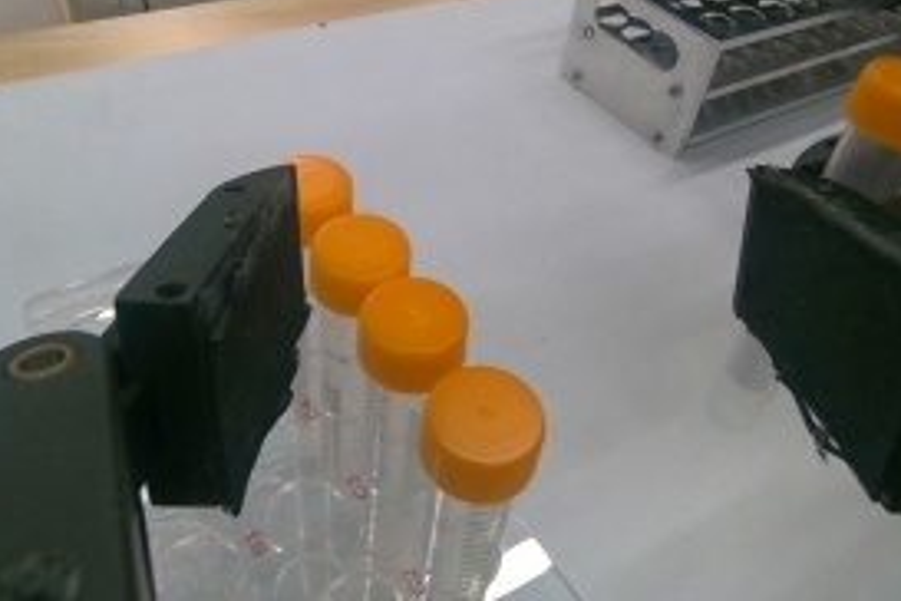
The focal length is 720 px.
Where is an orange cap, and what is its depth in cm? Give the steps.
Pixel: (486, 417)
Edges: (465, 500), (497, 372)
Apparent span = √((497 - 465)² + (500 - 372)²) = 132 px
Physical span ≈ 2.2 cm
Depth = focal length × physical span / apparent span = 720 × 2.2 / 132 = 12.0 cm
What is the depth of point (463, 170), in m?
0.372
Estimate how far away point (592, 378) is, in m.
0.277
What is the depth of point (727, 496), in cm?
24.4
